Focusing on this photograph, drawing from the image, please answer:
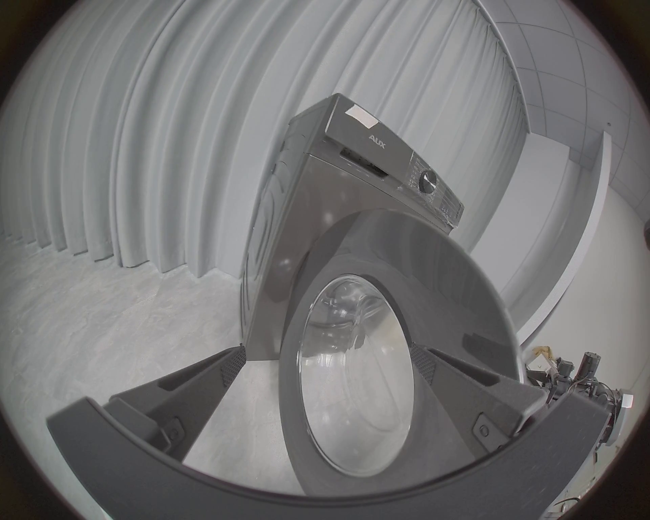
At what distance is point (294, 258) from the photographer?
15.32 inches

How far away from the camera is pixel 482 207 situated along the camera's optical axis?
152.9 centimetres

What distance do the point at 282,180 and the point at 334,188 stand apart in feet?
0.466

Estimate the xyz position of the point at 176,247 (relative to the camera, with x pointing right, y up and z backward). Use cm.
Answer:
(-73.6, 6.0, -72.2)

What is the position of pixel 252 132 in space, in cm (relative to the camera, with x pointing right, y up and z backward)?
(-29.1, 51.9, -59.1)

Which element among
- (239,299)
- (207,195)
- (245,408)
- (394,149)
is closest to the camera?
(394,149)

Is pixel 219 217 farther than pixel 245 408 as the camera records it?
Yes

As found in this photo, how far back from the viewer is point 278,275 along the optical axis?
400mm

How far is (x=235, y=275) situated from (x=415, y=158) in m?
0.963

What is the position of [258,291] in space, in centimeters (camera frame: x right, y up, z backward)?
(-16.4, -8.0, -41.9)

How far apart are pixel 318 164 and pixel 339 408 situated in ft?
2.665

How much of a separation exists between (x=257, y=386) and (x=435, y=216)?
83.3 centimetres

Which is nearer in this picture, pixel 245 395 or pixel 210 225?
pixel 245 395

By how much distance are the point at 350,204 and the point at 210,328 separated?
72.3cm

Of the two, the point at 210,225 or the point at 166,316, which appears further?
the point at 210,225

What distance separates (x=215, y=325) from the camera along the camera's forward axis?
2.152ft

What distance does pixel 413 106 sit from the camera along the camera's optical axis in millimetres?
690

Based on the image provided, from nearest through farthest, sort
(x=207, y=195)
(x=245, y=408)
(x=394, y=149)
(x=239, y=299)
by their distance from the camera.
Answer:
(x=394, y=149), (x=245, y=408), (x=207, y=195), (x=239, y=299)

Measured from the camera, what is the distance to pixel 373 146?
0.960 ft

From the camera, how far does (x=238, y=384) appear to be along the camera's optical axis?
0.504 metres

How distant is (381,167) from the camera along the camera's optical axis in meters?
0.319

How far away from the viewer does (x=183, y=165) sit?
550 mm

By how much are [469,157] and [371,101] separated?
3.427 feet
